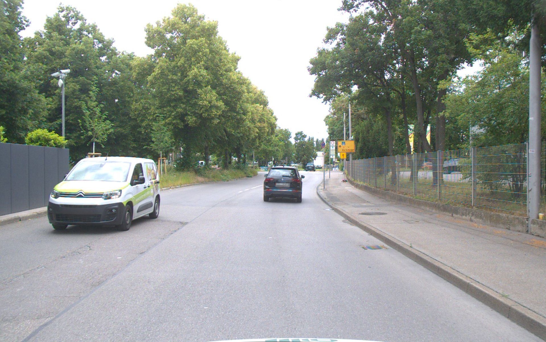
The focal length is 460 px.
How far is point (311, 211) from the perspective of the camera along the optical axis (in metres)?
17.0

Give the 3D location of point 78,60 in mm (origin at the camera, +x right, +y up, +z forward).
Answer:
(-17891, 9191, 41296)

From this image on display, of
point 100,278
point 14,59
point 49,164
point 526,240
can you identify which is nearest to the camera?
point 100,278

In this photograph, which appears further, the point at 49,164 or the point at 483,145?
the point at 49,164

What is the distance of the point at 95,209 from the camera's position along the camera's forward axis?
1102 cm

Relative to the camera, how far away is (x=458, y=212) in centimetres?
1270

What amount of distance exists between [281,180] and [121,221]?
1015cm

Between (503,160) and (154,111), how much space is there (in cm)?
3194

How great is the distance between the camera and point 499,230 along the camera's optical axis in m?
9.74

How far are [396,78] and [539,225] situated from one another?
15613mm

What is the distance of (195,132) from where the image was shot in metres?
49.1

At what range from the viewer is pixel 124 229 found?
1138cm

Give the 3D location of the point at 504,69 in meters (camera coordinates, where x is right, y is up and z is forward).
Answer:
(5.78, 2.38, 11.66)

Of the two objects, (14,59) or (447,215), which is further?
(14,59)

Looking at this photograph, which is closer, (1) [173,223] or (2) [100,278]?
(2) [100,278]

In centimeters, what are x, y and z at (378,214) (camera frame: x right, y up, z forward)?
(314, -136, 1422)

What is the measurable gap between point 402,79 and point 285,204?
29.9 ft

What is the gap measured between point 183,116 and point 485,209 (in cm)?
3291

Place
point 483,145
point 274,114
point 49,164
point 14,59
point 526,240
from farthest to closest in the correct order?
point 274,114, point 14,59, point 49,164, point 483,145, point 526,240

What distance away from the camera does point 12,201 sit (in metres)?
12.8

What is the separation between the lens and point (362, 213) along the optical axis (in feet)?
49.1

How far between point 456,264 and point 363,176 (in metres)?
23.3

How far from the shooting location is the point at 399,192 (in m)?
19.0
